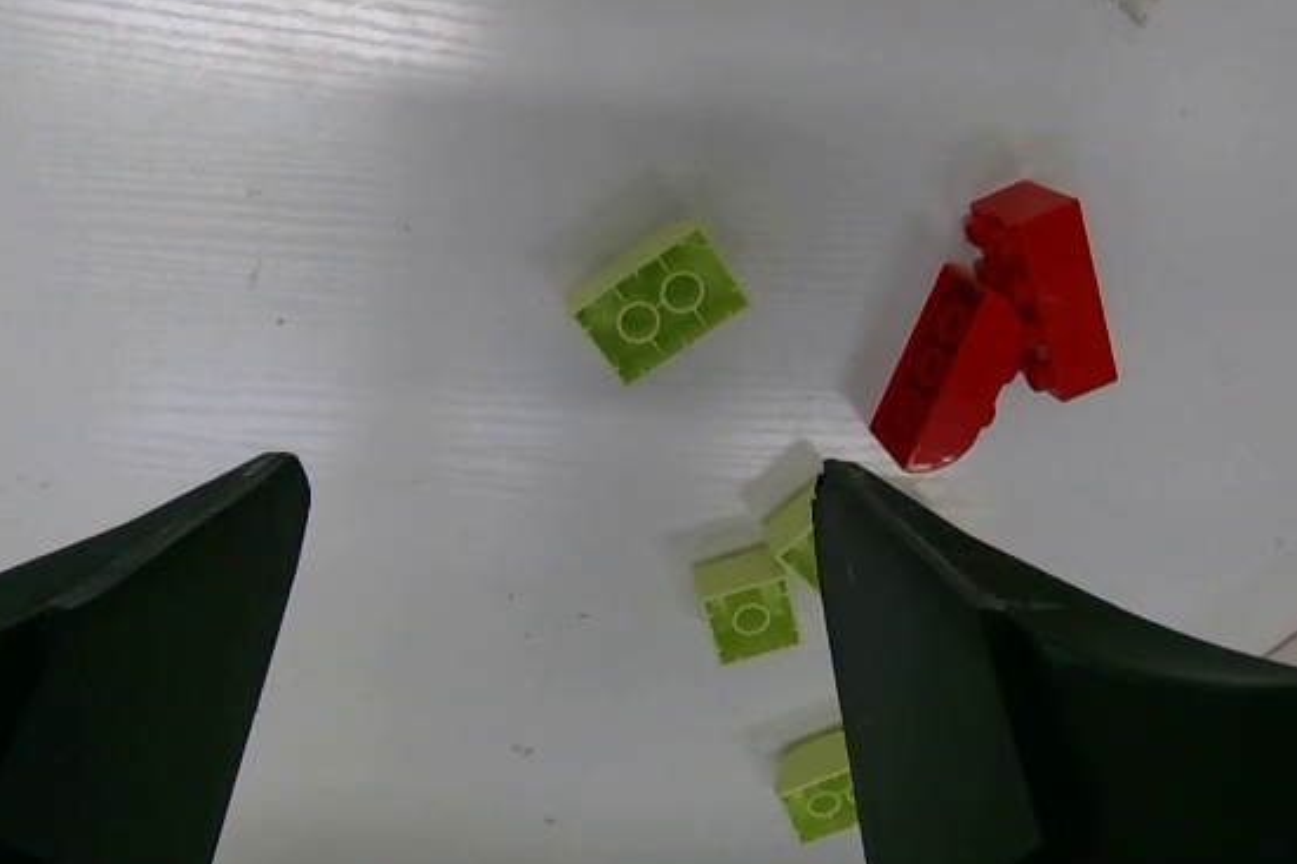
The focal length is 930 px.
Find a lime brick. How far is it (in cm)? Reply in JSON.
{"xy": [813, 785], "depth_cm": 35.6}
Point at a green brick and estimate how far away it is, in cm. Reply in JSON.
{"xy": [662, 295], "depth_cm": 27.8}
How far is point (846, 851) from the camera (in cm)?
40.0
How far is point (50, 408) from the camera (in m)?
0.30
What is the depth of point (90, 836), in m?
0.09
